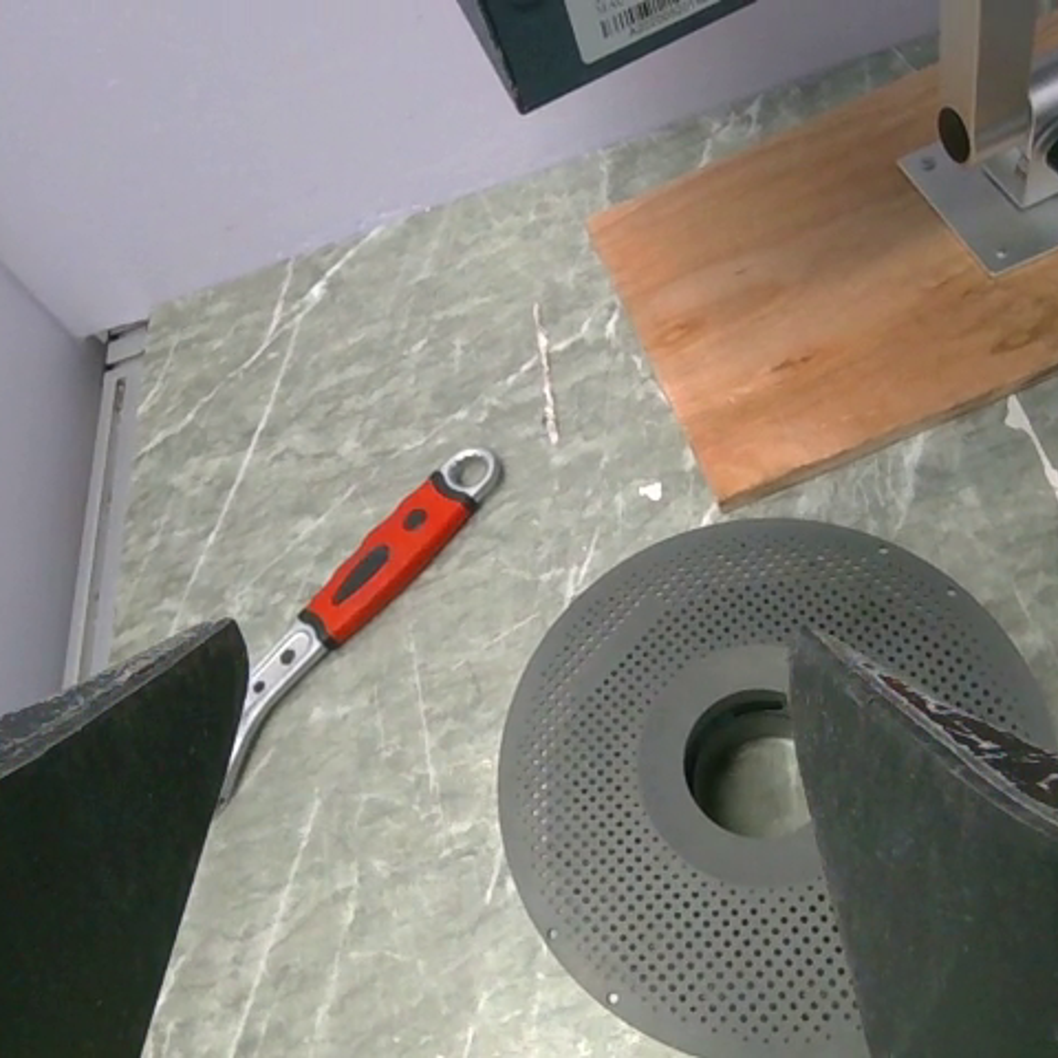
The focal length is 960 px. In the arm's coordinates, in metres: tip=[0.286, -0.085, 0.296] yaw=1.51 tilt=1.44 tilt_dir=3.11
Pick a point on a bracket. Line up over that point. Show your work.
Bracket: pixel (1030, 166)
Where the gripper would land: (697, 905)
Gap right in the picture ≈ 0.189 m
Gap up in the picture ≈ 0.335 m
Picture right, in the arm's axes = (cos(yaw), sin(yaw)) = (cos(1.51), sin(1.51)) = (0.061, 0.998)
Picture up, in the arm's axes = (-sin(yaw), cos(yaw)) = (-0.998, 0.061)
Move = gap right × picture right + gap up × picture up = 0.189 × (0.061, 0.998) + 0.335 × (-0.998, 0.061) = (-0.323, 0.209) m
Goal = tip + move = (0.286, -0.085) + (-0.323, 0.209) = (-0.037, 0.124) m
Length of the move = √((-0.323)² + 0.209²) = 0.385 m
Lined up already (within 0.02 m)? 0.385 ≥ 0.02, so no
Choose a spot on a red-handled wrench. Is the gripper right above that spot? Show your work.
Red-handled wrench: pixel (380, 563)
Where the gripper would land: (697, 905)
Gap right in the picture ≈ -0.159 m
Gap up in the picture ≈ 0.186 m
Picture right, in the arm's axes = (cos(yaw), sin(yaw)) = (cos(1.51), sin(1.51)) = (0.061, 0.998)
Picture up, in the arm's axes = (-sin(yaw), cos(yaw)) = (-0.998, 0.061)
Move = gap right × picture right + gap up × picture up = -0.159 × (0.061, 0.998) + 0.186 × (-0.998, 0.061) = (-0.195, -0.147) m
Goal = tip + move = (0.286, -0.085) + (-0.195, -0.147) = (0.091, -0.232) m
Length of the move = √((-0.195)² + (-0.147)²) = 0.244 m
Lined up (within 0.02 m)? 0.244 ≥ 0.02, so no
